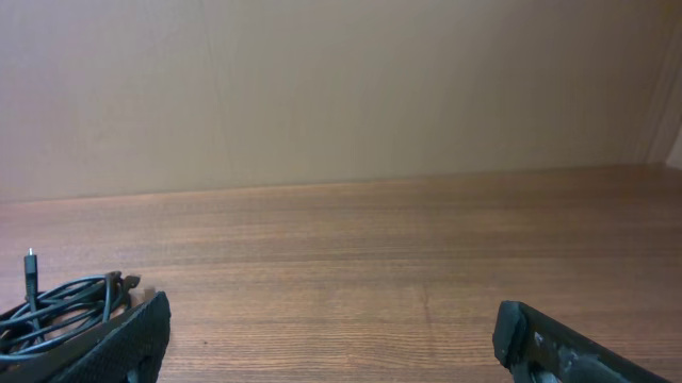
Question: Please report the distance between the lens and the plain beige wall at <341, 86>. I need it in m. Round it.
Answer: I'd say 0.57 metres.

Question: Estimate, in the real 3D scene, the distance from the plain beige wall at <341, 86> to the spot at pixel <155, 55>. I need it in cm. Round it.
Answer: That's roughly 31 centimetres.

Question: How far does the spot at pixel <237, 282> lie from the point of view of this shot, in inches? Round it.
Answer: Estimated at 16 inches.

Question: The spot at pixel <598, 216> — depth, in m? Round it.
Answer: I'd estimate 0.46 metres.

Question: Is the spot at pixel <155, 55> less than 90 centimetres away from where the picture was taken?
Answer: yes

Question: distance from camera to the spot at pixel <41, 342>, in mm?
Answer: The spot at pixel <41, 342> sits about 312 millimetres away.

